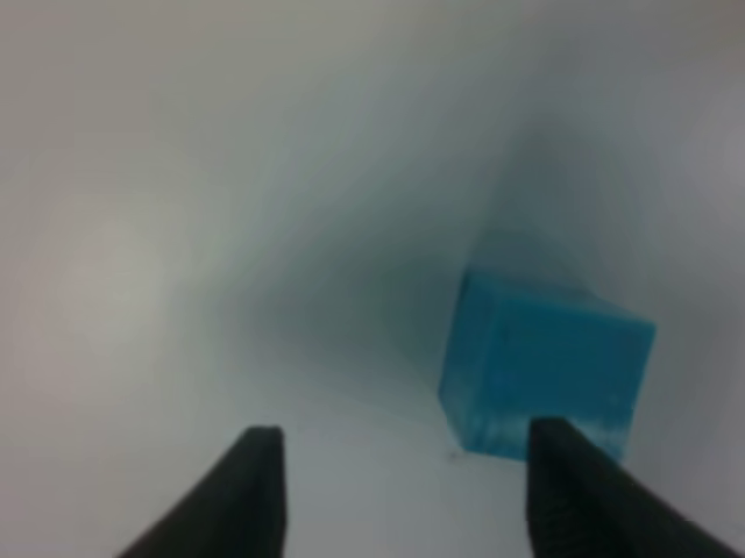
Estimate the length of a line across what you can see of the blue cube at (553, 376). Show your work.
Actual span ≈ 5.3 cm
Edges: (447, 355), (637, 394)
Span in the image = √((637 - 447)² + (394 - 355)²) = 194 px
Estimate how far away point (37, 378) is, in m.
0.202
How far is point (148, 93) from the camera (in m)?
0.193
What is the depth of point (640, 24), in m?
0.202
